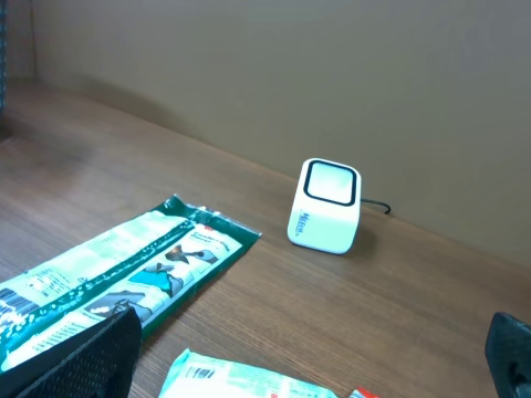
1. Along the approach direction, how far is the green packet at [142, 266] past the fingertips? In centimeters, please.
21.8 cm.
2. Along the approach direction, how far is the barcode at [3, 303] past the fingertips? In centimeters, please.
14.0 cm.
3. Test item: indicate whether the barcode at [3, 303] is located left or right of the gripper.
Left.
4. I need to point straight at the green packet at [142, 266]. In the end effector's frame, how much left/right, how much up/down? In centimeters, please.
Left 17.0 cm and down 13.6 cm.
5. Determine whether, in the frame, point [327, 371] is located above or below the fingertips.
Below.
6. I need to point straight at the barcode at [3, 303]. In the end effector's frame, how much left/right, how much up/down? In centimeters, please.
Left 23.8 cm and down 11.5 cm.
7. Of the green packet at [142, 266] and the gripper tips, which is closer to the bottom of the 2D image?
The gripper tips.
